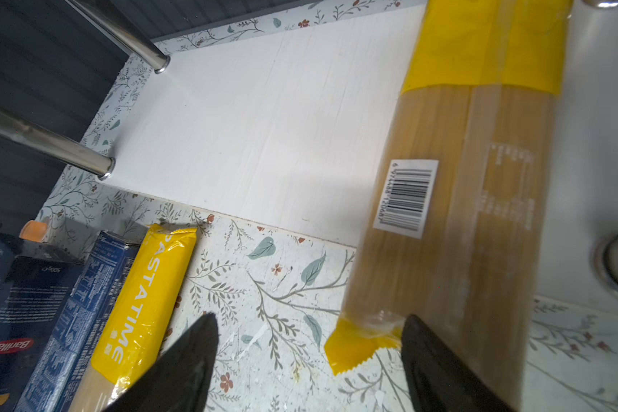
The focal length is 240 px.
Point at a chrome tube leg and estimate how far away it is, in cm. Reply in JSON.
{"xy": [120, 25], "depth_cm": 30.5}
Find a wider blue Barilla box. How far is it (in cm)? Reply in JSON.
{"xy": [55, 379], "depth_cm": 25.9}
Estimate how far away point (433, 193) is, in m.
0.118
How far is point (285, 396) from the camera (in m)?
0.199
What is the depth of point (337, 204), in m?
0.169
